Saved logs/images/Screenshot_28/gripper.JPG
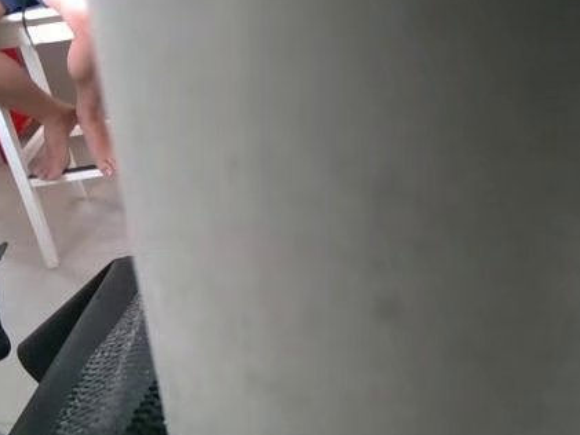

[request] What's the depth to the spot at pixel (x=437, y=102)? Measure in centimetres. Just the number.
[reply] 4.3
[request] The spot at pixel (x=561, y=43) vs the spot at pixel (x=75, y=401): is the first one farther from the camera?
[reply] Nope.
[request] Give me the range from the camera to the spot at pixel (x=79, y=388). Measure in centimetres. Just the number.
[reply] 6.5
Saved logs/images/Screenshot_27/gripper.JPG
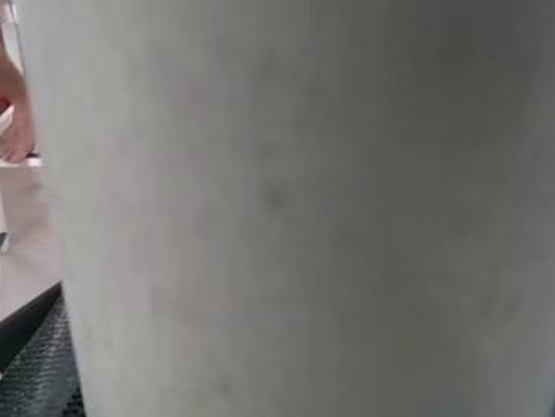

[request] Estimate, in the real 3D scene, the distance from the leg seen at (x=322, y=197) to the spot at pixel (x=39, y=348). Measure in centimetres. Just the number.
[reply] 4.2
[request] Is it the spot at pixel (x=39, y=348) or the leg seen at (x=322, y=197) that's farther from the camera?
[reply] spot at pixel (x=39, y=348)
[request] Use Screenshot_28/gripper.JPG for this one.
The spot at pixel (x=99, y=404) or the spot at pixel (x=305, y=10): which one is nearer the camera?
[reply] spot at pixel (x=305, y=10)
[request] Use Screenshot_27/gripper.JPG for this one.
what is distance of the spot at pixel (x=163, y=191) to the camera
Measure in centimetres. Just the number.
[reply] 4.8
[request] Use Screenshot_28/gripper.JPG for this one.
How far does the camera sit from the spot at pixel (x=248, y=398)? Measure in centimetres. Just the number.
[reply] 5.8
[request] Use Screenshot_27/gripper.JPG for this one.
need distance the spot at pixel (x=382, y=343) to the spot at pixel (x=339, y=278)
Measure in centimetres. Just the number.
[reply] 0.8
